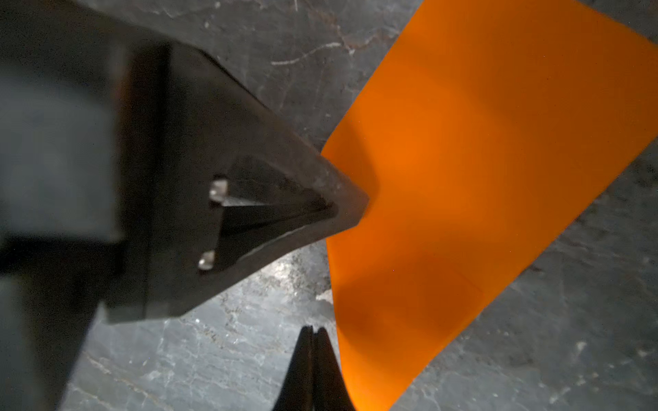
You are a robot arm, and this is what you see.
Prompt: How far is the spot at (294, 164) from me, looking through this camera (millimeters)? Roughly is fine.
Response: About 67 mm

Prompt: Is the camera closer to the spot at (302, 388) than to the spot at (150, 368)?
Response: Yes

Prompt: Give an estimate of the distance between the spot at (194, 289) and the spot at (411, 137). Use millimeters. Roughly is fine.
Response: About 99 mm

Prompt: Distance to the spot at (411, 137) exceeds distance to the spot at (194, 289) by how much (millimeters)? Roughly is fine.
Response: About 34 mm

Prompt: Tell me if the spot at (272, 269) is nearer to the camera than 200 mm.
Response: Yes

Prompt: how far between the spot at (150, 368) and the spot at (560, 365)
Use millimeters. Roughly is fine.
Response: About 215 mm

Prompt: Guess how far the spot at (560, 365) is from the lens. Use millimeters. Roughly is fine.
Response: About 103 mm

